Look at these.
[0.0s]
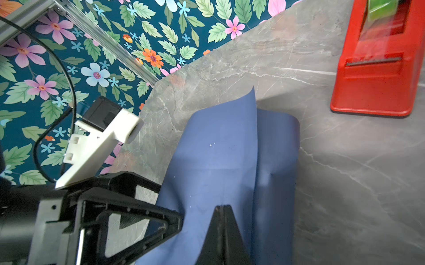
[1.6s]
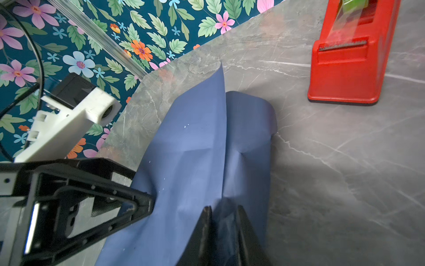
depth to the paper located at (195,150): 13.2 centimeters
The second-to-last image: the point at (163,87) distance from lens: 59.0 centimeters
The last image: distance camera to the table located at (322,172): 14.2 centimeters
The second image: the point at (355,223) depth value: 11.5 centimeters
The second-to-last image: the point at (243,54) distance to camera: 35.9 centimeters
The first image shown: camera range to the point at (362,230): 12.2 centimeters
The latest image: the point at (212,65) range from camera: 37.0 centimeters
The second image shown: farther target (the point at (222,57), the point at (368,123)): the point at (222,57)
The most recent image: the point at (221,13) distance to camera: 42.9 centimeters
